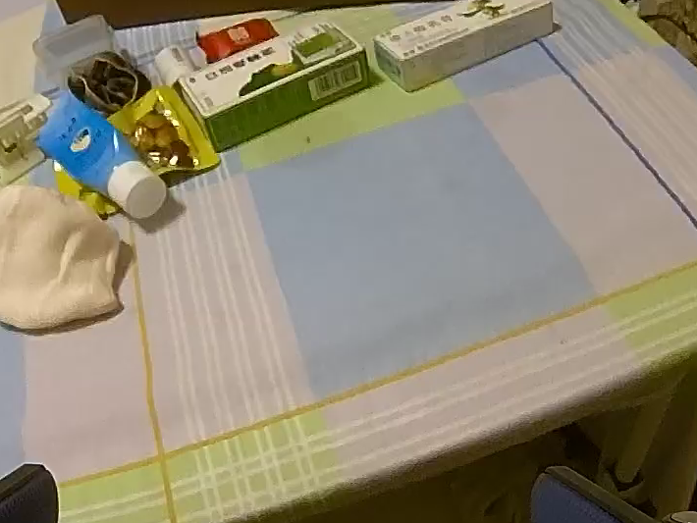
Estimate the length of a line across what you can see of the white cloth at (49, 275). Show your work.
Actual size ≈ 7.5 cm
Opposite edges: (46, 328), (55, 192)
Size in the image = √((55 - 46)² + (328 - 192)²) = 136 px
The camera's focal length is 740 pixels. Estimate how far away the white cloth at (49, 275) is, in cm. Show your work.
Depth = focal length · actual size / size in the image = 740 · 7.5 / 136 = 40.8 cm
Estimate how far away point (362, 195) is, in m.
0.416
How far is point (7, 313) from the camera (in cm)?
39.6
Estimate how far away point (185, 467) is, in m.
0.329
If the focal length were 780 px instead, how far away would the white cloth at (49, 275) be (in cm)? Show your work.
Depth = focal length · actual size / size in the image = 780 · 7.5 / 136 = 43.0 cm
